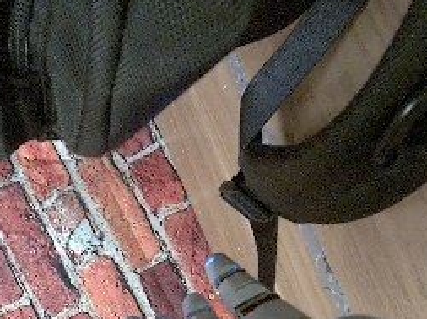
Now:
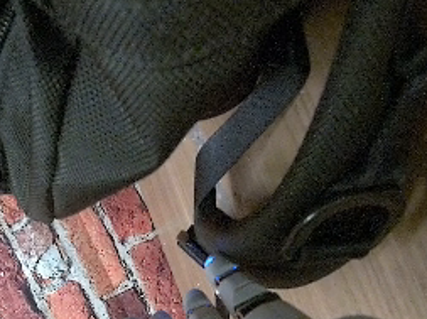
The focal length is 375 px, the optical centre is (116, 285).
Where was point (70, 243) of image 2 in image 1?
[101, 217]
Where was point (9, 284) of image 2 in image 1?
[42, 261]
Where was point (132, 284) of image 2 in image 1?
[166, 256]
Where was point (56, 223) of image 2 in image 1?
[86, 197]
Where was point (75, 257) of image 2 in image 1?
[107, 230]
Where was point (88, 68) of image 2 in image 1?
out of view
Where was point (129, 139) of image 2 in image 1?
[210, 7]
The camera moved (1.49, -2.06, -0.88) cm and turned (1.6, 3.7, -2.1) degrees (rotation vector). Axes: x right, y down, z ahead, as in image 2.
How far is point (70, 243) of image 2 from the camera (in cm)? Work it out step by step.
Same point in image 1: (101, 217)
Lens distortion: small, but non-square pixels can throw off triangulation
Depth ~ 56.0 cm
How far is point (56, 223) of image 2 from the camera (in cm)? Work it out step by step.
Same point in image 1: (86, 197)
Lens distortion: small, but non-square pixels can throw off triangulation
Depth ~ 56.0 cm
